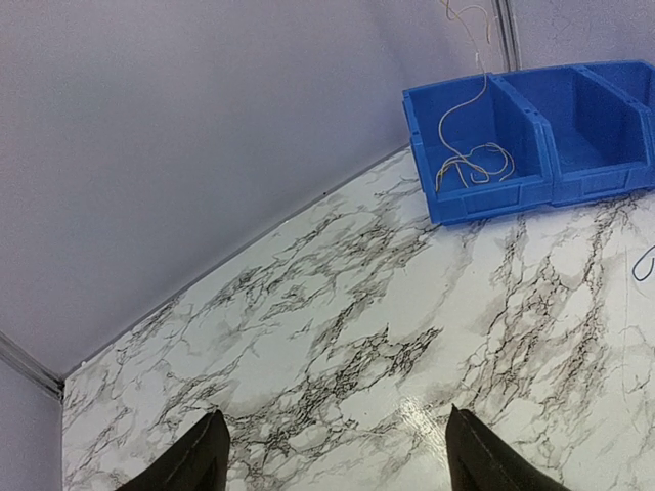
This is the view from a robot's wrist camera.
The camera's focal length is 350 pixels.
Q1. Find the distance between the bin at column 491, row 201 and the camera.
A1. 0.37 metres or so.

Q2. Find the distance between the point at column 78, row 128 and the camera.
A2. 0.36 metres or so.

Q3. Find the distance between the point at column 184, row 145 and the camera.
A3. 0.45 metres or so.

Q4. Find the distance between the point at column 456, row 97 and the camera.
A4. 0.49 metres or so.

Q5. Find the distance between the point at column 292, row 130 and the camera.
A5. 0.52 metres or so.

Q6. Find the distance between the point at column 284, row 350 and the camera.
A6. 0.38 metres or so.

